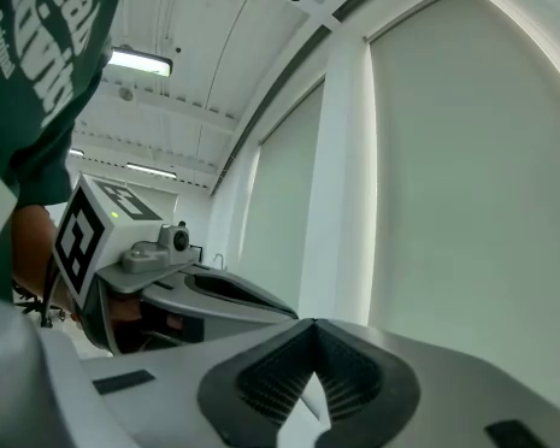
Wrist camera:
depth reading for the point at (455, 100) - 36.4 centimeters
3D dist the point at (441, 290) to the point at (455, 100) - 63.5 centimeters
3D dist the point at (186, 135) to the point at (305, 277) - 321.0 centimeters
distance camera to the point at (305, 277) - 68.3 centimeters
nearer the camera, the point at (319, 176) or the point at (342, 310) - the point at (342, 310)
the point at (186, 135) depth (from camera) - 283.2 centimeters
the point at (441, 290) camera range - 36.5 centimeters
